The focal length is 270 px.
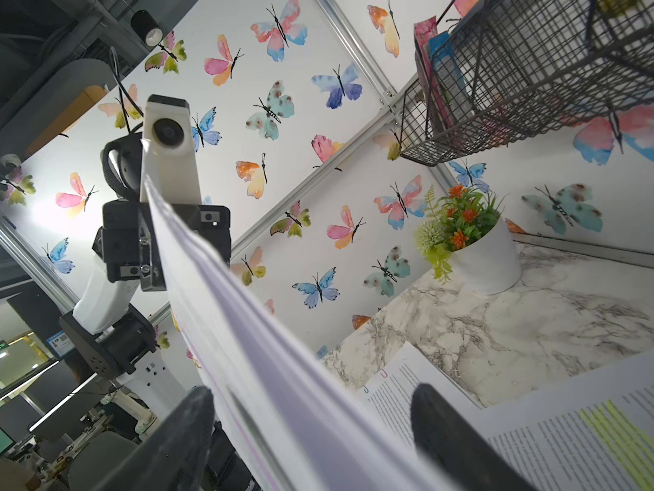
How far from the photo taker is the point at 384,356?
61.4 cm

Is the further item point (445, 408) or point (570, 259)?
point (570, 259)

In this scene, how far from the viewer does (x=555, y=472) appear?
0.965 ft

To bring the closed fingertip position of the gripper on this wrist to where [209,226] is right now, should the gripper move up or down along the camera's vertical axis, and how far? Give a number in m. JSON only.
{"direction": "up", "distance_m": 0.066}

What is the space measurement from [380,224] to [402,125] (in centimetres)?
25.4

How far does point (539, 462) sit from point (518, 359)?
0.131 meters

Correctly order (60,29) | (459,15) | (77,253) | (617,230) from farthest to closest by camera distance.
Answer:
1. (60,29)
2. (77,253)
3. (617,230)
4. (459,15)

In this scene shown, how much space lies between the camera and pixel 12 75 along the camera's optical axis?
1758 mm

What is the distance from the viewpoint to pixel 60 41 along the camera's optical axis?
5.838 feet

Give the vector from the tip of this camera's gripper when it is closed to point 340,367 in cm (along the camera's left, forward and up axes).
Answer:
(-3.8, 59.6, -23.2)

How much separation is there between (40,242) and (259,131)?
694mm

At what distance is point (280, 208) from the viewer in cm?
77.2

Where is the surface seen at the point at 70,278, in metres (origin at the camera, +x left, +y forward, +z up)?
(0.749, 0.737, -0.089)

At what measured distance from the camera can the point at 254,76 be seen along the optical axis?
74.5 cm

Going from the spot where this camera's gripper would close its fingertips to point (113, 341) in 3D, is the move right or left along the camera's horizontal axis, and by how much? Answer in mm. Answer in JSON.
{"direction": "left", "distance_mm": 356}

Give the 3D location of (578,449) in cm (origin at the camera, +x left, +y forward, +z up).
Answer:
(-25.1, 29.8, -19.0)

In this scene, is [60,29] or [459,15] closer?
[459,15]

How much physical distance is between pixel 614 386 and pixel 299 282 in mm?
646

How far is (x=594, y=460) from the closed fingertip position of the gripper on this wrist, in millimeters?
352

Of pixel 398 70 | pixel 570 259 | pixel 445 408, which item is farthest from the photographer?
pixel 398 70

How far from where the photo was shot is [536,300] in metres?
0.475

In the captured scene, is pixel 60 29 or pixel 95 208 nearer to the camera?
pixel 95 208

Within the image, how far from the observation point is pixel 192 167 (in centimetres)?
20.9

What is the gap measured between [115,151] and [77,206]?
705 millimetres

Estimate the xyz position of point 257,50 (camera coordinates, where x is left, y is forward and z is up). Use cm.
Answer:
(19.2, 73.4, 49.7)

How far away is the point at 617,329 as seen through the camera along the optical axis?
36.4 centimetres

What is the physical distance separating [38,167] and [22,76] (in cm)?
202.1
